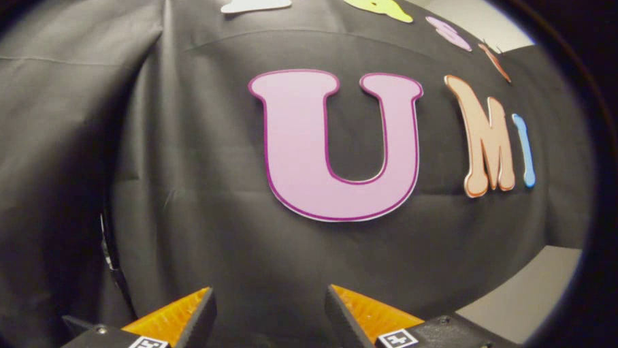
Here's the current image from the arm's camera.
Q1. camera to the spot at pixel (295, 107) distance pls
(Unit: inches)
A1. 13.9 inches

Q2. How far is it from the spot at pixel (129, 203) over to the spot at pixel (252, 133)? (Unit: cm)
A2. 23.6 centimeters

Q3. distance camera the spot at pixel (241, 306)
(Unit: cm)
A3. 30.3 centimeters

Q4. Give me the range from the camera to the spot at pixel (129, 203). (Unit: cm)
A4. 25.4 centimeters

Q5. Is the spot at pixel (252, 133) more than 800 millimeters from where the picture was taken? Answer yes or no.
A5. no

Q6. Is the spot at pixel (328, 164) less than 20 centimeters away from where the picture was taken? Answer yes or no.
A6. no

